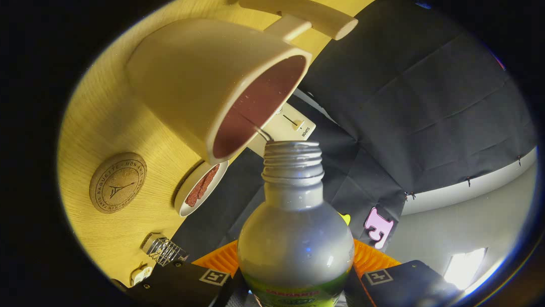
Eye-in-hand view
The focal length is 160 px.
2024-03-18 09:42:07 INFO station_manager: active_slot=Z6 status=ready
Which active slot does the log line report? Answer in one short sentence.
The active slot is Z6.

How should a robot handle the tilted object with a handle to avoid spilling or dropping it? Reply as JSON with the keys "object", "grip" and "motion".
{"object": "cup", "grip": "hold firmly by the handle or around the body", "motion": "tilt slowly and keep the rim over the opening below"}

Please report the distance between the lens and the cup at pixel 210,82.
4.5 centimeters.

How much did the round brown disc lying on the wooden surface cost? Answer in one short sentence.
The photo can't show what the disc cost, so I can't tell.

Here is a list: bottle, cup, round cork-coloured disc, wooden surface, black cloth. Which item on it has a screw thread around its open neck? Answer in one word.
Bottle

